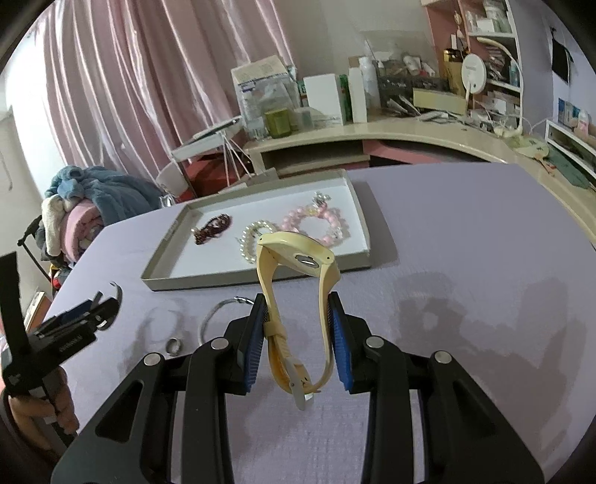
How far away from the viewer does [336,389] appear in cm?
14.9

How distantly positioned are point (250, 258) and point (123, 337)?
0.21m

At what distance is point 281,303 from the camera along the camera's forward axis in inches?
8.80

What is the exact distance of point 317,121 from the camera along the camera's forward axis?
2.309 feet

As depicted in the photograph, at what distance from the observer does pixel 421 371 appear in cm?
6.1

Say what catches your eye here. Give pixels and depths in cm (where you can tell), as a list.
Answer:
- small ring (174,344)
- cream wristwatch (298,253): 12.2 cm
- curved desk (409,130): 57.5 cm

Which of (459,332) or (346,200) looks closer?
(459,332)

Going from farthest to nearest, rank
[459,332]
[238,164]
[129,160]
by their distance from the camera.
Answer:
[129,160] → [238,164] → [459,332]

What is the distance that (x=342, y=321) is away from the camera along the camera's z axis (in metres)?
0.09

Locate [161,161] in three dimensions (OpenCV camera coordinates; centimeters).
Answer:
(-71.9, -42.7, 101.2)

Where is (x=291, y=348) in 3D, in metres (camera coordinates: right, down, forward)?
(-0.005, 0.093, 0.185)

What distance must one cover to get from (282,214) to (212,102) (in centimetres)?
85.4

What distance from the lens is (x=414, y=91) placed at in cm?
64.0

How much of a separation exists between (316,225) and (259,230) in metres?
0.08

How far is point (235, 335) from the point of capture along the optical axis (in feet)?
0.27

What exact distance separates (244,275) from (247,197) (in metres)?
0.19

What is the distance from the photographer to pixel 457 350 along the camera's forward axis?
141 mm
